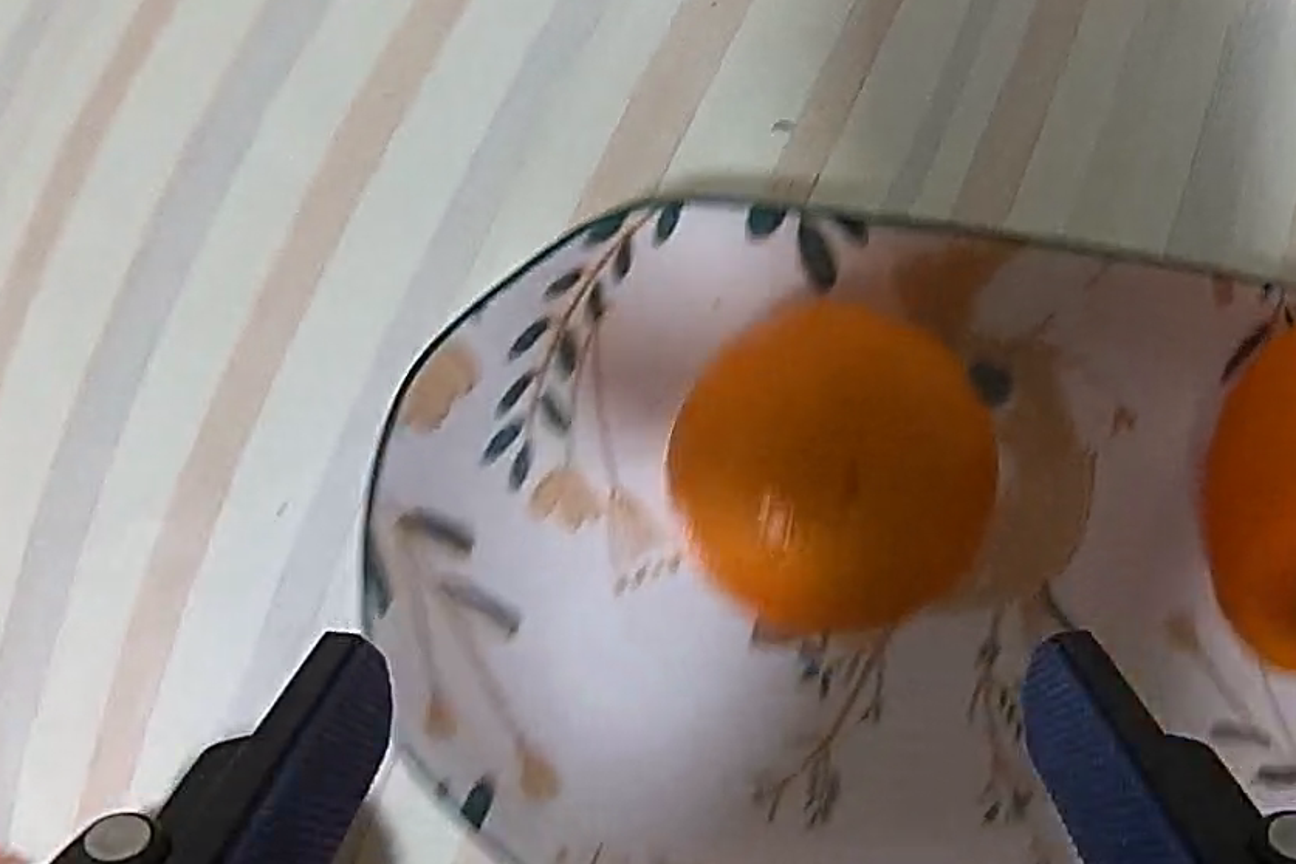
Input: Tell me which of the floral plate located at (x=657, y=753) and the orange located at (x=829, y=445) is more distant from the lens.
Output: the floral plate
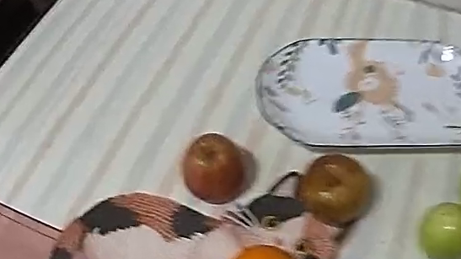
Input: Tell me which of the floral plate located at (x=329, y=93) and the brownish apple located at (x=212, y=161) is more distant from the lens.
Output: the floral plate
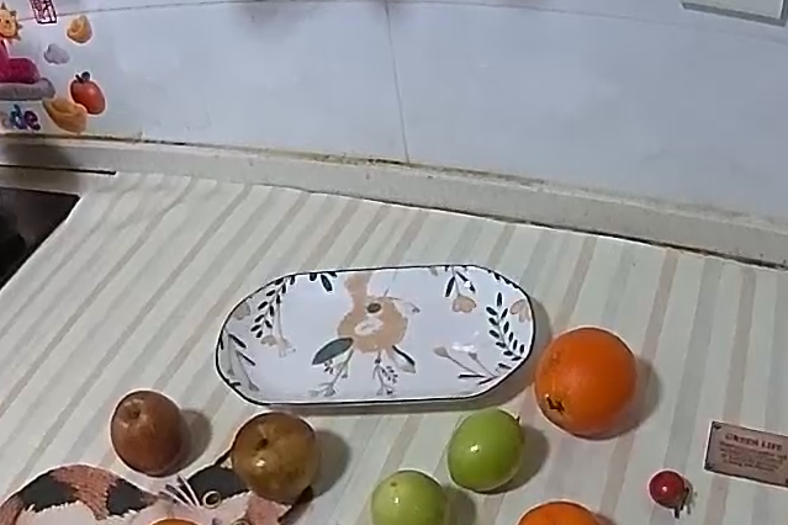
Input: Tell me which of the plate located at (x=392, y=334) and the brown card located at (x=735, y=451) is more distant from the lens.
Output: the plate
